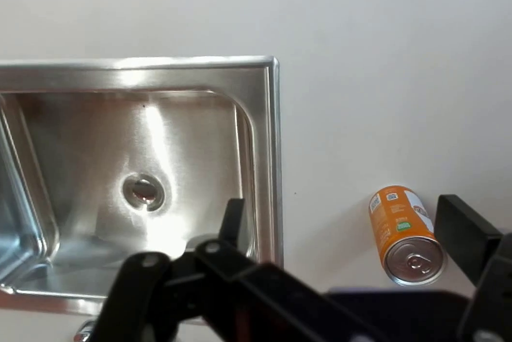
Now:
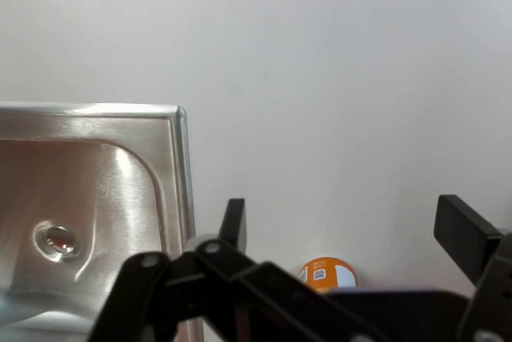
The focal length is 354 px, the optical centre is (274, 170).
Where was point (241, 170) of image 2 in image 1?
[323, 111]
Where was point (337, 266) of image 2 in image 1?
[406, 191]
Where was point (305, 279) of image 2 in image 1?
[379, 203]
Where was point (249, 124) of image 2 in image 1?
[332, 69]
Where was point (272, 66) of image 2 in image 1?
[355, 17]
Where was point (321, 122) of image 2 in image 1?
[395, 64]
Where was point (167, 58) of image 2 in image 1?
[265, 14]
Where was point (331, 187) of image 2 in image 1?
[401, 123]
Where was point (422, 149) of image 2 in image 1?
[484, 85]
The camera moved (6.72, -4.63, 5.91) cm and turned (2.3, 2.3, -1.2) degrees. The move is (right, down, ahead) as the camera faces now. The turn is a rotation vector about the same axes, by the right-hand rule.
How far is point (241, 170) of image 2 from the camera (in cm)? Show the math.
Same point in image 1: (323, 111)
Lens distortion: small
Corrected for the turn = (323, 111) rotated by (-2.3, -2.3, 1.2) degrees = (309, 127)
Parallax in x = 309 - 241 = 68 px
Pixels from centre = 309 - 274 = 35 px
Depth = (focal length * move right - pixels from centre * move ahead) / parallax = (354 * 6.72 - 35 * 5.91) / 68 = (2378.88 - 206.85) / 68 = 2172.03 / 68 = 31.9 cm
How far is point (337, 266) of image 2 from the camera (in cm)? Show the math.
Same point in image 1: (406, 191)
Lens distortion: small
Corrected for the turn = (406, 191) rotated by (-2.3, -2.3, 1.2) degrees = (390, 207)
Parallax in y = 207 - 266 = -59 px
Pixels from centre = 207 - 170 = 37 px
Depth = (focal length * move down - pixels from centre * move ahead) / parallax = (354 * (-4.63) - 37 * 5.91) / (-59) = (-1639.02 - 218.67) / (-59) = -1857.69 / (-59) = 31.5 cm
